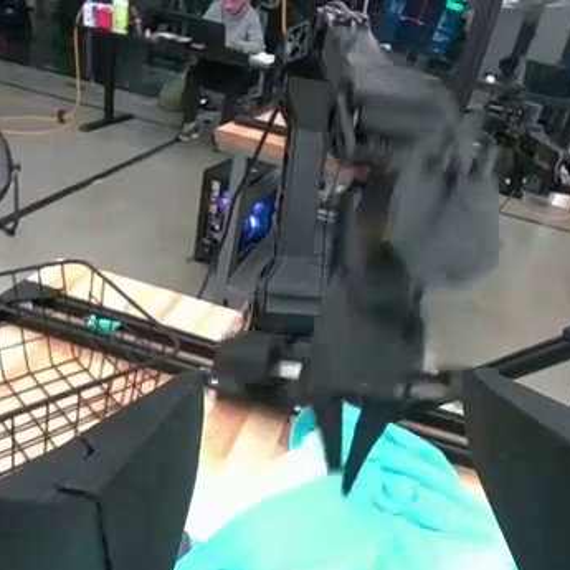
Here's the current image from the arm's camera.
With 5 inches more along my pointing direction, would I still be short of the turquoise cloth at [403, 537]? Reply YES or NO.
YES

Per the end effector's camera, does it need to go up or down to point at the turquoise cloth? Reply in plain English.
The answer is down.

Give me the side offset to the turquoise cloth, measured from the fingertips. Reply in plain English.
Something like 2.7 inches right.

